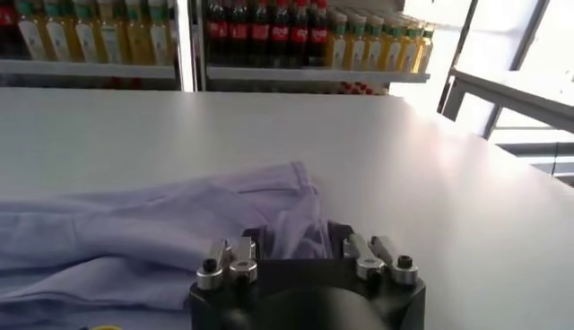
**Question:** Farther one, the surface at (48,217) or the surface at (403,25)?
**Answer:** The surface at (403,25)

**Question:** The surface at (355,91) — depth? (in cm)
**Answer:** 134.0 cm

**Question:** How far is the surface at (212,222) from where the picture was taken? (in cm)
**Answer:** 25.8 cm

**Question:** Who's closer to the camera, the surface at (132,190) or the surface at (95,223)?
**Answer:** The surface at (95,223)

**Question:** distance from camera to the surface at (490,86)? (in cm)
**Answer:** 89.4 cm

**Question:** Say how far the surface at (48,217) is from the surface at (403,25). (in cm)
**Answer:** 123.1 cm

